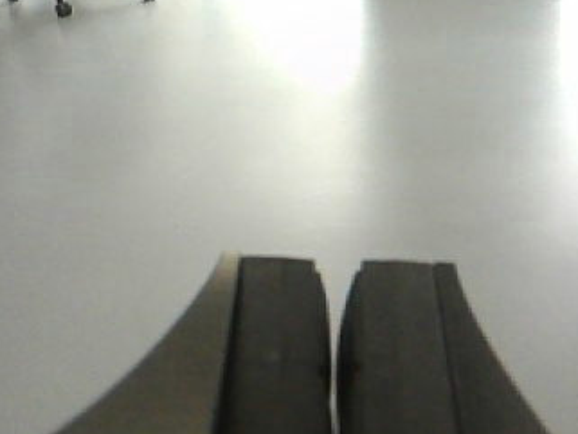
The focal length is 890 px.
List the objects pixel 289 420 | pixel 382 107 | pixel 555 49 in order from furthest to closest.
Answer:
pixel 555 49 → pixel 382 107 → pixel 289 420

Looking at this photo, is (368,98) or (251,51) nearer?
(368,98)

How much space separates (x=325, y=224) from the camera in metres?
2.02

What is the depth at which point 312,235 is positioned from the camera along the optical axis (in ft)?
6.49

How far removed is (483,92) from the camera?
2.63 meters

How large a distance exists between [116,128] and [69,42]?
2.841 feet

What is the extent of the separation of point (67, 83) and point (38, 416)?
1.57 metres

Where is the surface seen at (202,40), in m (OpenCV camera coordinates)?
(-0.316, -0.642, 3.191)

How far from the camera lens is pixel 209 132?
8.148ft

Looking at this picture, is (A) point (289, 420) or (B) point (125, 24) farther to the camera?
(B) point (125, 24)

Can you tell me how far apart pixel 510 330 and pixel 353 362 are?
1.62m

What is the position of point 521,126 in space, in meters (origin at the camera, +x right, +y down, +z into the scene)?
(0.638, -0.247, 2.414)

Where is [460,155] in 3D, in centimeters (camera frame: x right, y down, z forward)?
(44.3, -15.8, 228.1)

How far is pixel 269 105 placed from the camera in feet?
8.64

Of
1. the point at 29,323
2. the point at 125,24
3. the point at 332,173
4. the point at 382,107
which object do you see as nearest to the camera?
the point at 29,323

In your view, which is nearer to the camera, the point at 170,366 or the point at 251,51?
the point at 170,366

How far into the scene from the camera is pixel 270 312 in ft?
0.35

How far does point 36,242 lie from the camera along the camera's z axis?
2.02 m

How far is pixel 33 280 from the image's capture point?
74.12 inches

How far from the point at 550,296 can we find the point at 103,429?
5.725ft

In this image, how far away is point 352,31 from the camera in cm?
318.7

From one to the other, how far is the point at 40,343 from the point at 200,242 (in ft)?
1.39

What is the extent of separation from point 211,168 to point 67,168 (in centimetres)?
37.9
